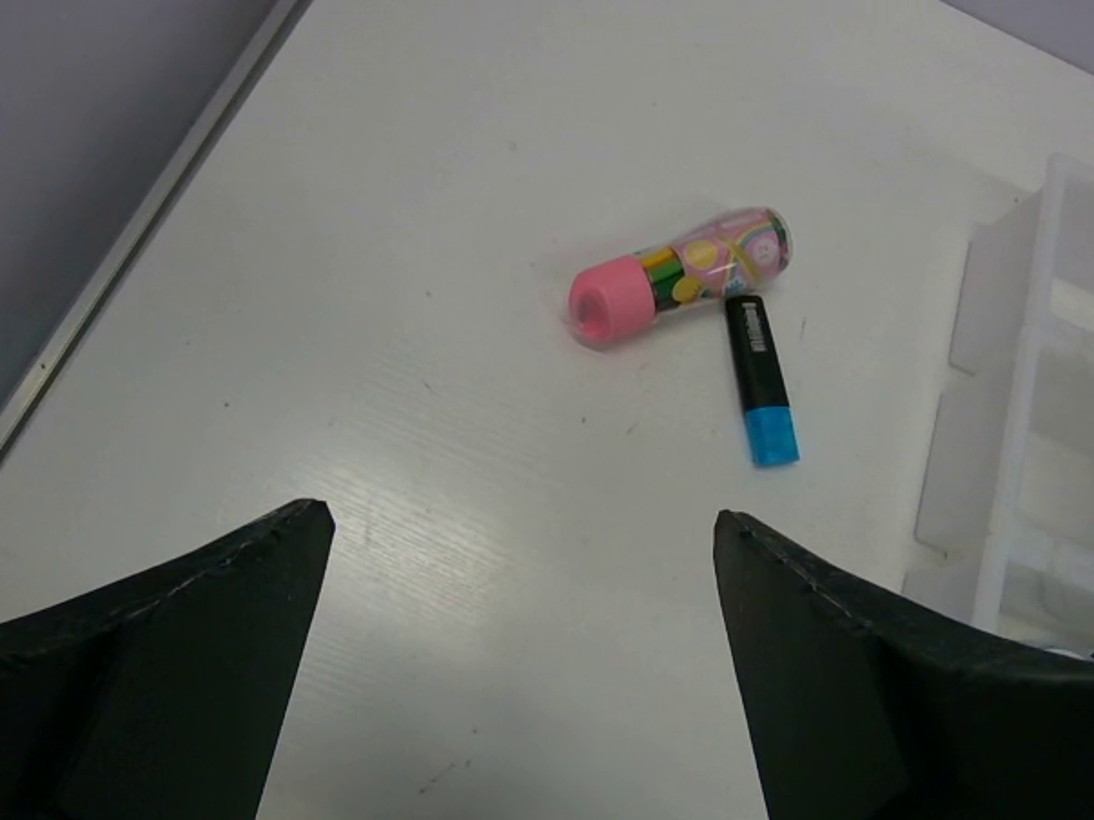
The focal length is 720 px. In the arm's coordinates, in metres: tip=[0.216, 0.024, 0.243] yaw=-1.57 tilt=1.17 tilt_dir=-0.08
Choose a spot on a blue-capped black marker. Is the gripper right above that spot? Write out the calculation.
Blue-capped black marker: pixel (750, 331)
Going straight down, the gripper lands at: (455, 598)
Offset right in the image ≈ 0.167 m
Offset up in the image ≈ 0.157 m
Image right, in the arm's axes = (cos(yaw), sin(yaw)) = (cos(-1.57), sin(-1.57)) = (0.001, -1.000)
Image up, in the arm's axes = (-sin(yaw), cos(yaw)) = (1.000, 0.001)
Move = offset right × image right + offset up × image up = 0.167 × (0.001, -1.000) + 0.157 × (1.000, 0.001) = (0.157, -0.167) m
Goal = tip + move = (0.216, 0.024) + (0.157, -0.167) = (0.373, -0.143) m
Distance to move = √(0.157² + (-0.167)²) = 0.229 m
Lined up (within 0.02 m)? 0.229 ≥ 0.02, so no
